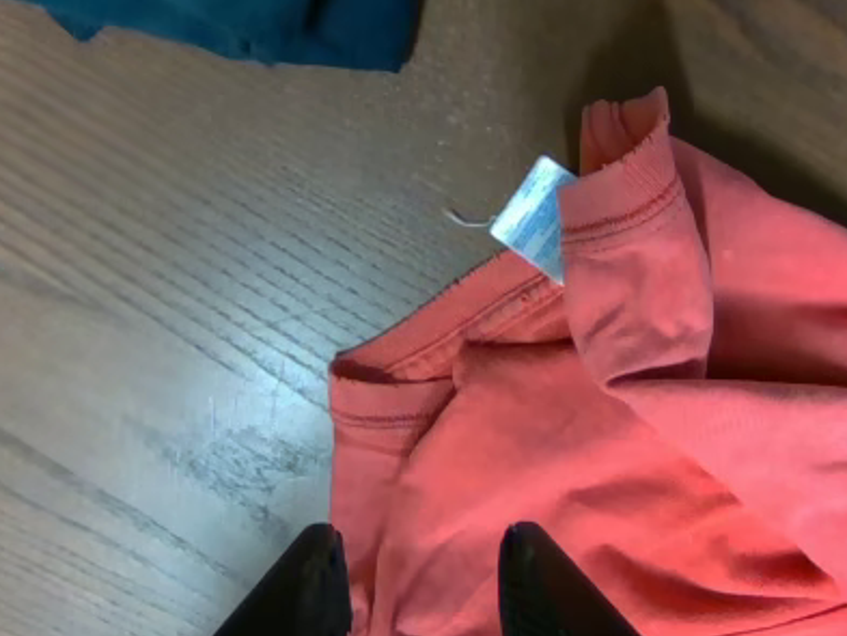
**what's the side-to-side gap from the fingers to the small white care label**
0.036m to the right

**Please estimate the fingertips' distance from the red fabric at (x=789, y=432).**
0.177m

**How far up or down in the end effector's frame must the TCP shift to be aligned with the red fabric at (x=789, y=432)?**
0.062m down

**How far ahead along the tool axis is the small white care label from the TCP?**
0.158m

